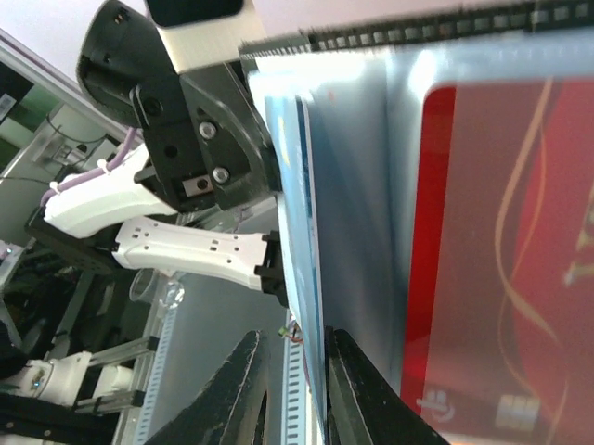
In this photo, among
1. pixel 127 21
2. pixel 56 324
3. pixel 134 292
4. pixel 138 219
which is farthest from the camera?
pixel 56 324

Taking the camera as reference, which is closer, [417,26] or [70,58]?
[417,26]

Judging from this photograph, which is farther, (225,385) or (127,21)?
(127,21)

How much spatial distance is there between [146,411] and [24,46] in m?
0.69

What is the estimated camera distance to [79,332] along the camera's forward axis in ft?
9.40

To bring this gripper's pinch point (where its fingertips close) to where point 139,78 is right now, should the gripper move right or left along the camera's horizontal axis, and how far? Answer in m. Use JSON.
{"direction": "left", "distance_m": 0.095}

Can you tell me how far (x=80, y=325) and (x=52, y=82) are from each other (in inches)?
116.91

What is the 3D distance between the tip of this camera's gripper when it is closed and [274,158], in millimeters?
55

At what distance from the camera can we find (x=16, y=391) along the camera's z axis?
0.83m

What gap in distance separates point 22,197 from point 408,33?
926 millimetres

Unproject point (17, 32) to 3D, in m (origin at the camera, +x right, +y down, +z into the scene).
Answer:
(-0.435, -0.294, 0.568)

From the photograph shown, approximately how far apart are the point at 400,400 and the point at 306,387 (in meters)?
0.49

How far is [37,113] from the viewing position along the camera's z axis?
74.8 cm

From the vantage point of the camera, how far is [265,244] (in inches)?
18.23

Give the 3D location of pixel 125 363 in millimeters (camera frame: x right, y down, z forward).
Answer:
(-402, 344, 863)

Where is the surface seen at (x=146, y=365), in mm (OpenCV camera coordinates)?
(-325, 321, 796)

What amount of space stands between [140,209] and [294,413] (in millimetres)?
344

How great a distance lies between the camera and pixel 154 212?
36.5 cm

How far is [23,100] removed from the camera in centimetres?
71.4

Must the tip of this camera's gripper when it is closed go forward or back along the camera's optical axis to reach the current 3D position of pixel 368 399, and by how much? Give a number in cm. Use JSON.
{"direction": "back", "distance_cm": 3.6}

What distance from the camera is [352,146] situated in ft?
0.27

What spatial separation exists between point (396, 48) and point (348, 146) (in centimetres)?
2.2

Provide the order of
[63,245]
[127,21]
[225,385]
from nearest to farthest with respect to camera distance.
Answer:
[225,385] < [127,21] < [63,245]

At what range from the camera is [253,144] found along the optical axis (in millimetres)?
116

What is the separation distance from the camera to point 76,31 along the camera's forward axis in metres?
0.56

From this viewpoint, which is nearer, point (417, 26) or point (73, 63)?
point (417, 26)

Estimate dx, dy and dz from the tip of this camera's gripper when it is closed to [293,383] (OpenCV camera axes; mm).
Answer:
(-2, 202, 429)
